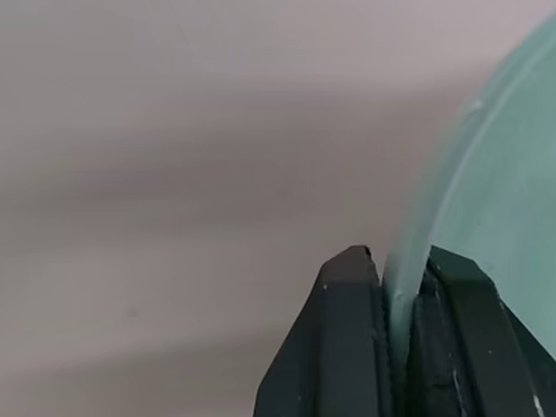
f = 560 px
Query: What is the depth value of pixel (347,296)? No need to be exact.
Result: 70mm.
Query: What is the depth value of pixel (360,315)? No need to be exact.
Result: 67mm.
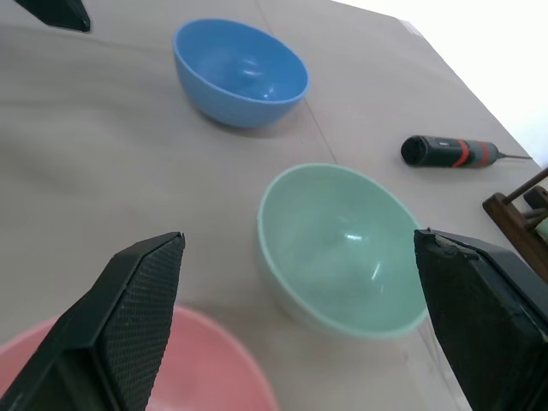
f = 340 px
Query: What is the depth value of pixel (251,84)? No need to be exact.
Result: 365mm.
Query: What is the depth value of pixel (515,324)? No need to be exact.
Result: 58mm.
